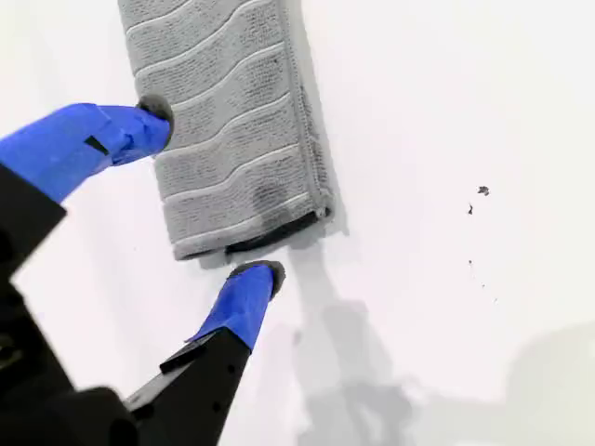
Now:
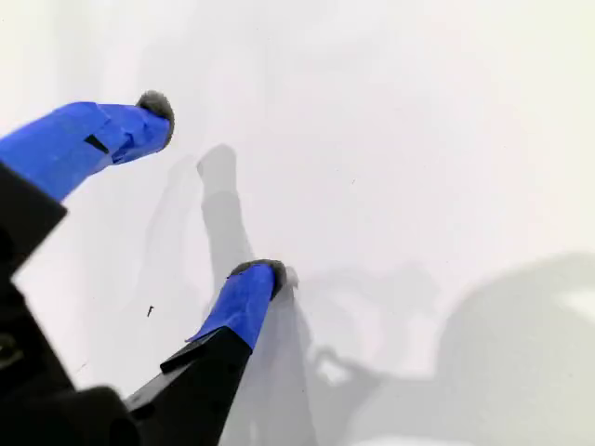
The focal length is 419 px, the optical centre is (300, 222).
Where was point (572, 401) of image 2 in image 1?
out of view
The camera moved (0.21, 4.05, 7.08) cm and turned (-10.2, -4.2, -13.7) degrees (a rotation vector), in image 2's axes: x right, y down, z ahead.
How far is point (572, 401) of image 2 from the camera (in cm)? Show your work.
Match in image 1: out of view, so can't triangulate
Depth ~ 11.5 cm
